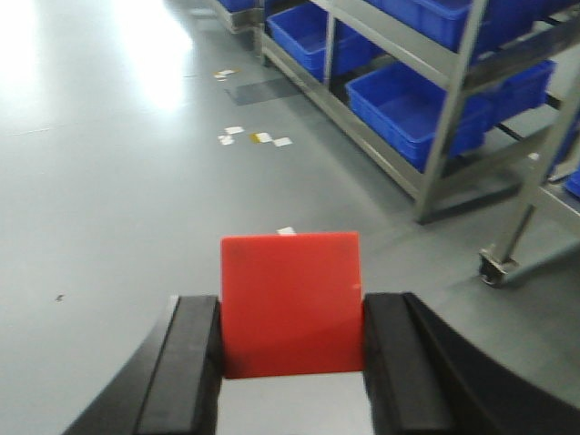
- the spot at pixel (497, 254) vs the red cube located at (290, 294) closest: The red cube located at (290, 294).
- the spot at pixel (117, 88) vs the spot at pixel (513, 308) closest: The spot at pixel (513, 308).
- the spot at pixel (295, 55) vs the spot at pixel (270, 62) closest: The spot at pixel (295, 55).
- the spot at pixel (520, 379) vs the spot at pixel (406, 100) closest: The spot at pixel (520, 379).
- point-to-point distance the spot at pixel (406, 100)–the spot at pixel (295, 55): 0.54 metres.
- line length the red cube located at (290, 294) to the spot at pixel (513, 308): 1.38 metres.
